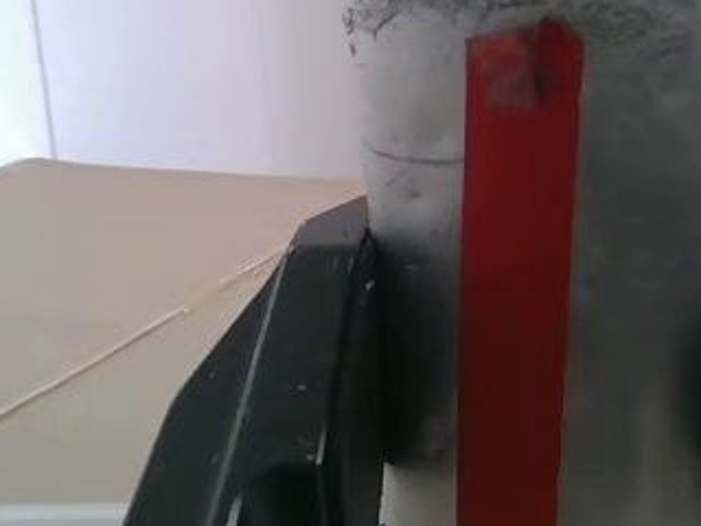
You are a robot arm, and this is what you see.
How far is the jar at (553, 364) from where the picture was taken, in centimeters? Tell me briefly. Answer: The depth is 7.4 cm.
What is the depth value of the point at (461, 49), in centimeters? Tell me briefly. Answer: Roughly 6.8 cm.
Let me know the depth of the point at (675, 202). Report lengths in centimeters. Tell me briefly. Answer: 6.8 cm from the camera.
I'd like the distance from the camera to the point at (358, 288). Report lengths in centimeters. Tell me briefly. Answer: Roughly 7.8 cm.
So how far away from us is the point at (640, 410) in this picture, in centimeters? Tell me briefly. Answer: The point at (640, 410) sits about 7.6 cm away.
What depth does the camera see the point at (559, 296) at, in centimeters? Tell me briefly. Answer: The camera is 7.2 cm from the point at (559, 296).
